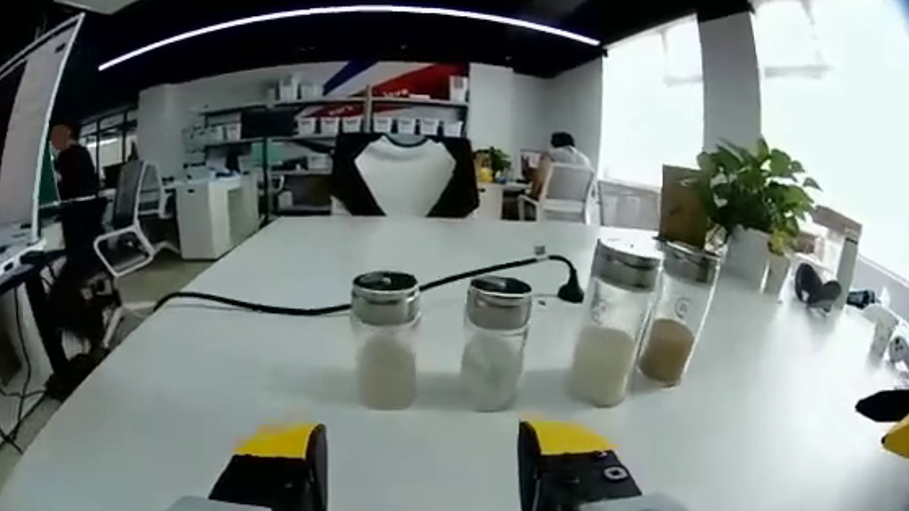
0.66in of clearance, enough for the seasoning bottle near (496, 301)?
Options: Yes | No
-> No
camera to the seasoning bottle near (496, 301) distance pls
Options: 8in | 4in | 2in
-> 8in
